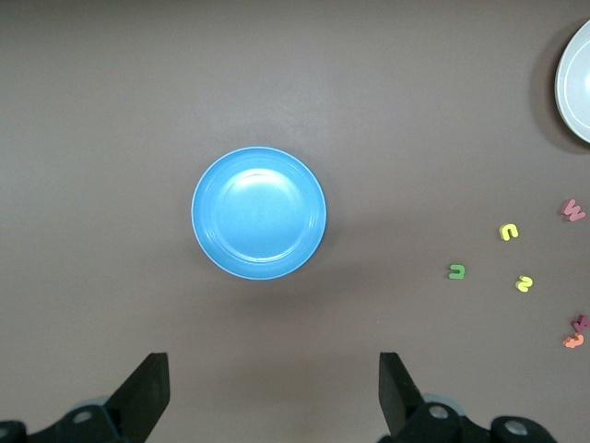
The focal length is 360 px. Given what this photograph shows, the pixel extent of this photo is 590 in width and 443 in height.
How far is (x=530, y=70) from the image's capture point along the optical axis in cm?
52.5

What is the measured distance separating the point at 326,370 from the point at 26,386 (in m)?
0.496

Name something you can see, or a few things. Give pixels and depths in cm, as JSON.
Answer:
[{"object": "blue plate", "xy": [258, 211], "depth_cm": 54.5}]

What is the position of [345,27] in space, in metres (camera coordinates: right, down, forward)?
(0.068, -0.284, 0.509)

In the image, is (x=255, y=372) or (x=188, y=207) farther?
(x=255, y=372)

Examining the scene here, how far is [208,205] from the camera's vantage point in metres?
0.534

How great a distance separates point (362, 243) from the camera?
561mm

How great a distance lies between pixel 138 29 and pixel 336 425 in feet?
2.280

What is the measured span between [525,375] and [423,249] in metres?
0.290

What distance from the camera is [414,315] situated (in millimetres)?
581

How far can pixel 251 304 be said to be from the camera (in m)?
0.572

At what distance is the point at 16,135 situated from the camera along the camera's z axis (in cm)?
52.1

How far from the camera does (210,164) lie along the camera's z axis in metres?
0.536

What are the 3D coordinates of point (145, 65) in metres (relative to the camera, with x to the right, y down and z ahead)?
(-0.220, -0.231, 0.511)

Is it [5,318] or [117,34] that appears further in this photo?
[5,318]

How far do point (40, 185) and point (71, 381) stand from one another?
323 mm

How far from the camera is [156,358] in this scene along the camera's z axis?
0.140 meters
